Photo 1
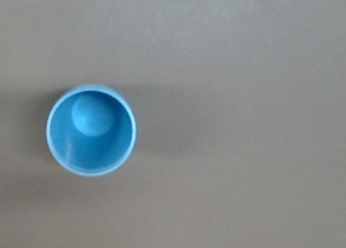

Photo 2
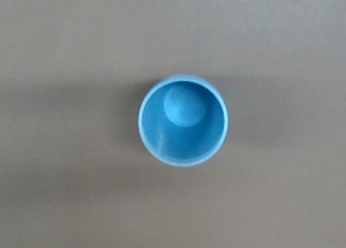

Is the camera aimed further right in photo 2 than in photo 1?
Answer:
no
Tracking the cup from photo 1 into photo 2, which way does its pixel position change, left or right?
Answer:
right
